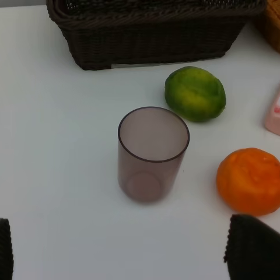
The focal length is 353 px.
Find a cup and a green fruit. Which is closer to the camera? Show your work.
Cup: pixel (151, 154), depth ≈ 36.2 cm
Green fruit: pixel (195, 93), depth ≈ 43.2 cm
Comparison: 36.2 < 43.2
Answer: cup
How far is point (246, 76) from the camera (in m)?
0.52
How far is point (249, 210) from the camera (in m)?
0.35
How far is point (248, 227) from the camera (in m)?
0.11
